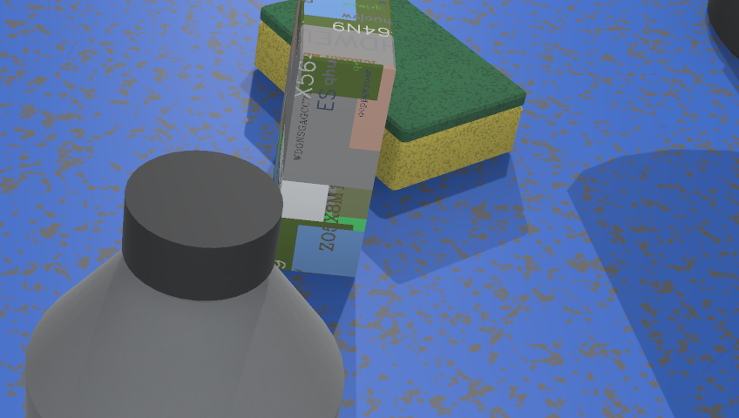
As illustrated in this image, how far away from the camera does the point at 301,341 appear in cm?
27.5

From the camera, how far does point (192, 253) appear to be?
0.813ft

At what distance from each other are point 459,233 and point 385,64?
0.101 meters

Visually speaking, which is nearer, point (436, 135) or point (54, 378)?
point (54, 378)

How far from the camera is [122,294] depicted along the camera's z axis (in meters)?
0.263

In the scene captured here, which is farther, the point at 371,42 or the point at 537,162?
the point at 537,162

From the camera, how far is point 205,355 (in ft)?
0.849

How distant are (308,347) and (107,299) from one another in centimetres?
4.1

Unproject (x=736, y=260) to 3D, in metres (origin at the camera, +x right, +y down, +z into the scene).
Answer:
(0.138, 0.019, 0.512)

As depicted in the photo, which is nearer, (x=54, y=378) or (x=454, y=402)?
(x=54, y=378)

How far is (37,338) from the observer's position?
0.280m

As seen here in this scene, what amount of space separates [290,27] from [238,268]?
0.298 meters

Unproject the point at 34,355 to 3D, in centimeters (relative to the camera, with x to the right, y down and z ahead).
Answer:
(-6.8, 3.0, 27.7)

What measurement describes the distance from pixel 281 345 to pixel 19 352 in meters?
0.176

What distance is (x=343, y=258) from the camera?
0.464 metres

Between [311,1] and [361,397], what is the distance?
12.8cm

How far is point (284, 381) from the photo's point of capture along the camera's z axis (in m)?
0.268

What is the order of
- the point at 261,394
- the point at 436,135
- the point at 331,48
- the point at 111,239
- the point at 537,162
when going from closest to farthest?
the point at 261,394, the point at 331,48, the point at 111,239, the point at 436,135, the point at 537,162

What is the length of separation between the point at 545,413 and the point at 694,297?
9.0cm

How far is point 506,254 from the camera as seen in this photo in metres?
0.494

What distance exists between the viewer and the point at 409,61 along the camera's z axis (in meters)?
0.532

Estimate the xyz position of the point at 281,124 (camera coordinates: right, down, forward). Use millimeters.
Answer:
(-32, -31, 499)

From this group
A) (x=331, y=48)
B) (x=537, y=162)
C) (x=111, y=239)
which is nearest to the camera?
(x=331, y=48)
